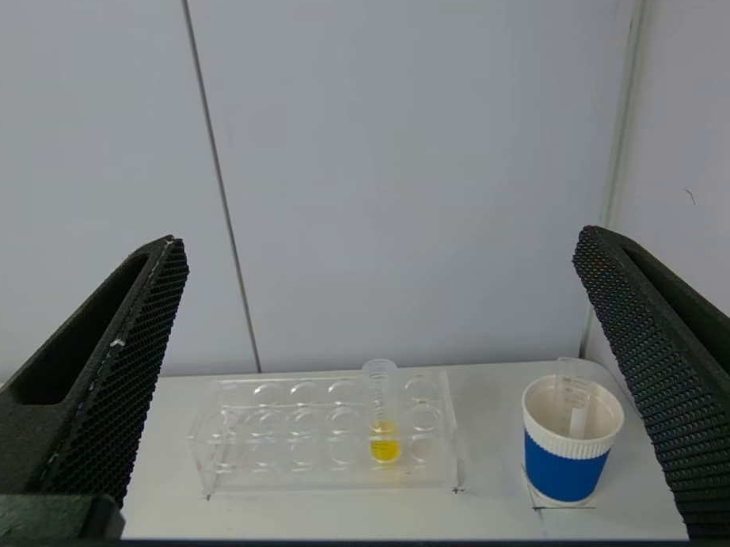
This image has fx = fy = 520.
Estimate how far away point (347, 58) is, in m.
0.474
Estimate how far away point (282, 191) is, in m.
0.539
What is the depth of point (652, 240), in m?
0.468
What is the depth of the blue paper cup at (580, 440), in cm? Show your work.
Real size ≈ 6.6 cm
Endpoints: (525, 440), (613, 440)
Apparent size = 613 - 525 = 88 px
Depth = focal length * real size / apparent size = 520 * 6.6 / 88 = 39.0 cm
